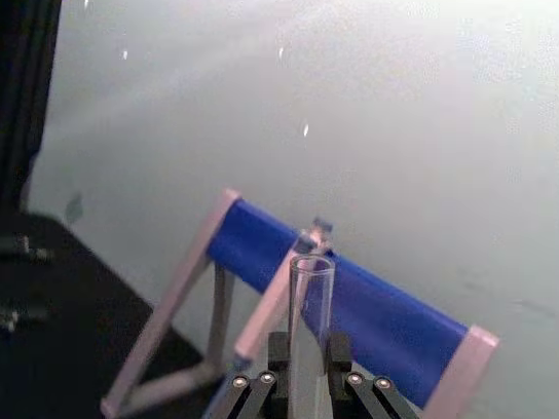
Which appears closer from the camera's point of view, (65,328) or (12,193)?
(65,328)

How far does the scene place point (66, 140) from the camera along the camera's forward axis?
0.872m

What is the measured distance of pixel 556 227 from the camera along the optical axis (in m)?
0.350

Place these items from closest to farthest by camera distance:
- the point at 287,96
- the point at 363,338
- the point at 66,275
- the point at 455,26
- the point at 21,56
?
1. the point at 363,338
2. the point at 455,26
3. the point at 287,96
4. the point at 66,275
5. the point at 21,56

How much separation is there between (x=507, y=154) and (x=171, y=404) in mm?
468

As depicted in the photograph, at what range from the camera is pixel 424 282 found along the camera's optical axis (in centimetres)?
41.9

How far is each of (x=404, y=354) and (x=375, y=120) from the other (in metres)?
0.260

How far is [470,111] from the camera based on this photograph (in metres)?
0.396

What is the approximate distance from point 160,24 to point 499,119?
0.562 m

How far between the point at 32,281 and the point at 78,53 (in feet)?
1.590

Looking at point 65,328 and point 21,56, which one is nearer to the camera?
point 65,328

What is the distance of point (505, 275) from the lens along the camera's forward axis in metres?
0.374

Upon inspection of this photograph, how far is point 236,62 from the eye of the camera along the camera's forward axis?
586 millimetres

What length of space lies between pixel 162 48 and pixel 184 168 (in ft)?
0.700

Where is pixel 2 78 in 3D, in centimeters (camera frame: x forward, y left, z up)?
(86.9, 58.6, 27.8)

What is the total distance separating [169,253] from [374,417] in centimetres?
58.9

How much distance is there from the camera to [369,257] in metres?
0.456

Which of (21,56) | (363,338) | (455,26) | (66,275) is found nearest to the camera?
(363,338)

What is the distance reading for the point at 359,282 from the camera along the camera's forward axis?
1.125ft

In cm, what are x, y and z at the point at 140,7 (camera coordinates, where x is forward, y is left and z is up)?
(72.5, 24.7, 35.9)

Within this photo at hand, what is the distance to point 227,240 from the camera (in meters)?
0.426

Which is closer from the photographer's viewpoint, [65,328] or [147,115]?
[65,328]

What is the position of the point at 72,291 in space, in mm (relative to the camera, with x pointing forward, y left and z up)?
(648, 330, -131)
